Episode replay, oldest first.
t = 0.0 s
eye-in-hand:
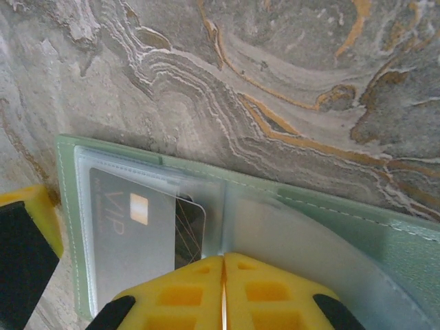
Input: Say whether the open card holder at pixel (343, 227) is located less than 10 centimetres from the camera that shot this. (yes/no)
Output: Yes
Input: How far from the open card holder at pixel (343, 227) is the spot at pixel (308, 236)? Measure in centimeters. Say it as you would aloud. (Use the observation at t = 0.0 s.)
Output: One centimetre
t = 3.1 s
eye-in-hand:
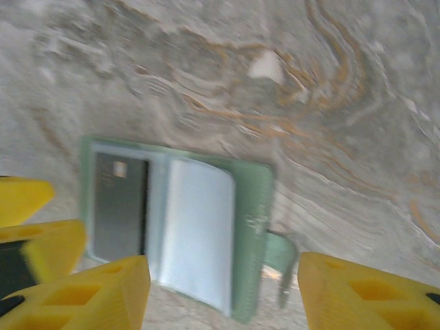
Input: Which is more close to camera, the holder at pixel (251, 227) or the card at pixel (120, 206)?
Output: The holder
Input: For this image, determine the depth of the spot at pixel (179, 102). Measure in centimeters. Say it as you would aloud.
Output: Nineteen centimetres
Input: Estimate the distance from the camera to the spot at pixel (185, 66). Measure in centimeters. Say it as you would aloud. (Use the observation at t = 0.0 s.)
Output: Nine centimetres
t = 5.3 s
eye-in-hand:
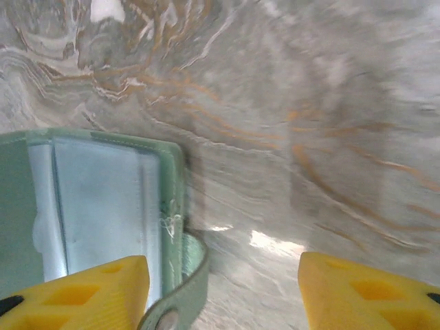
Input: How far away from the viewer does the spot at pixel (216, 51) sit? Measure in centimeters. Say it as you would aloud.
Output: Ten centimetres
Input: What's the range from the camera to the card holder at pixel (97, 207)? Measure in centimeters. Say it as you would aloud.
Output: Fourteen centimetres
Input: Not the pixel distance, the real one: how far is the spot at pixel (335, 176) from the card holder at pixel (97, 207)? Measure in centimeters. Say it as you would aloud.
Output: Eleven centimetres
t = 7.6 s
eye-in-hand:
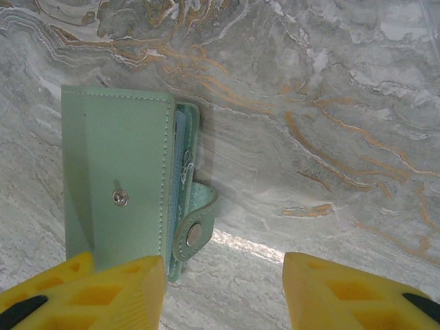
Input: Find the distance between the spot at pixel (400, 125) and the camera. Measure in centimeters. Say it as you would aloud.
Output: Twelve centimetres
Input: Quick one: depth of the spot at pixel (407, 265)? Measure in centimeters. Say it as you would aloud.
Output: Twelve centimetres
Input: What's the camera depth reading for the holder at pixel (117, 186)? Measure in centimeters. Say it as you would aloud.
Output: Thirteen centimetres
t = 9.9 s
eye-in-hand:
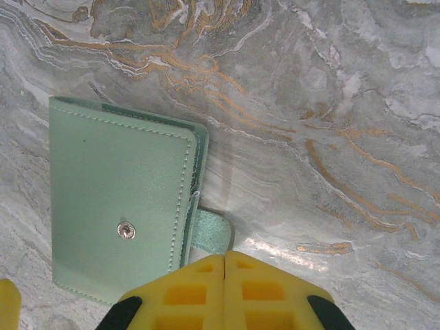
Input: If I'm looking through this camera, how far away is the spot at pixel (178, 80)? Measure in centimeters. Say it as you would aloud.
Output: Twelve centimetres
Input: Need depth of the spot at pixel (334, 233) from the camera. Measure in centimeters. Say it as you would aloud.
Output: Twelve centimetres
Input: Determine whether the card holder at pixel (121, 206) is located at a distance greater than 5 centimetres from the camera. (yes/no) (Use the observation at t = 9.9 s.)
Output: Yes
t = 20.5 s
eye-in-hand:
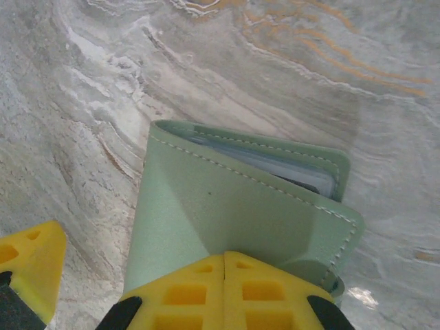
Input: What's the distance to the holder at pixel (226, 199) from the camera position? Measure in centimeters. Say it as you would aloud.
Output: Nine centimetres
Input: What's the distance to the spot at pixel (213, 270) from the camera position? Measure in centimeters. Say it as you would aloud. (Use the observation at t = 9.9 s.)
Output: Eight centimetres
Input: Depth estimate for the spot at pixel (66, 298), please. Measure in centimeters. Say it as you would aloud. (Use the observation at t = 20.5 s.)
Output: Sixteen centimetres
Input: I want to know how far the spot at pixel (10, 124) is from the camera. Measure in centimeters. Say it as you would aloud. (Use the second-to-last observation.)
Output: Fifteen centimetres
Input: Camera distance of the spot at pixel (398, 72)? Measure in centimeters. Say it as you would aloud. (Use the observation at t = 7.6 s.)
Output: Eleven centimetres
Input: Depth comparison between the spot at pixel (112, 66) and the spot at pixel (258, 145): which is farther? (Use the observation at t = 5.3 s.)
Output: The spot at pixel (112, 66)
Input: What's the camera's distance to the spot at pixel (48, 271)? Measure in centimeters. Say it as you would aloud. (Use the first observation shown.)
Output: Twelve centimetres
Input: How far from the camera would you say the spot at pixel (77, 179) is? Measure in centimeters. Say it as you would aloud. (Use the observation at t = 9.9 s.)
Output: Thirteen centimetres
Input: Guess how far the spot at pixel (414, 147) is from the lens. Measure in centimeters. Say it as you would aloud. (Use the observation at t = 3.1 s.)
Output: Thirteen centimetres
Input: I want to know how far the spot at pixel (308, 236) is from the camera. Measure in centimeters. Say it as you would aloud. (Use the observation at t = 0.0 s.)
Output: Eight centimetres
